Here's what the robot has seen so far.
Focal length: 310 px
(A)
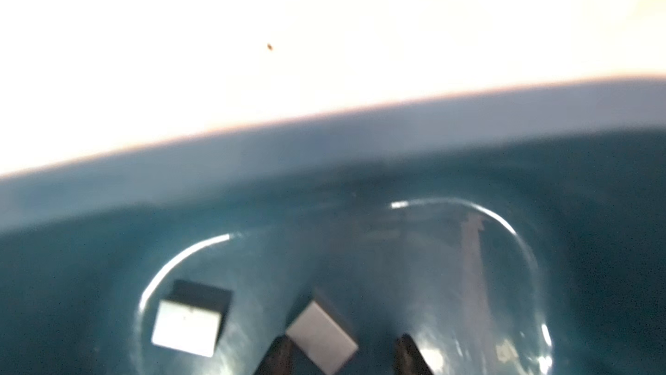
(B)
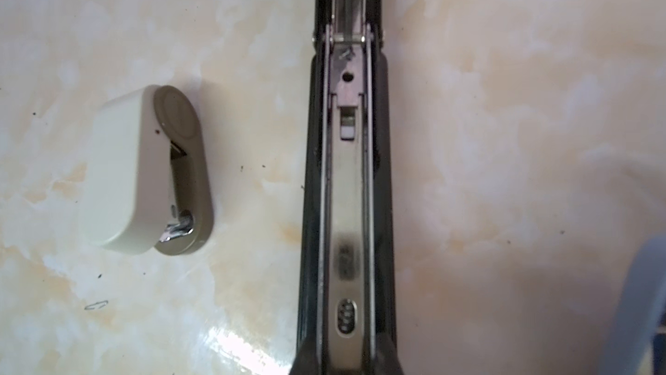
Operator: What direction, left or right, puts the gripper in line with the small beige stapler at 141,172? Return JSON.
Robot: {"result": "left"}
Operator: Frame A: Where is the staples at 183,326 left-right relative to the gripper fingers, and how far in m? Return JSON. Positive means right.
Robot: {"right_m": -0.044}
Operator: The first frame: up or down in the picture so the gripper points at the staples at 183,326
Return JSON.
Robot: {"result": "up"}
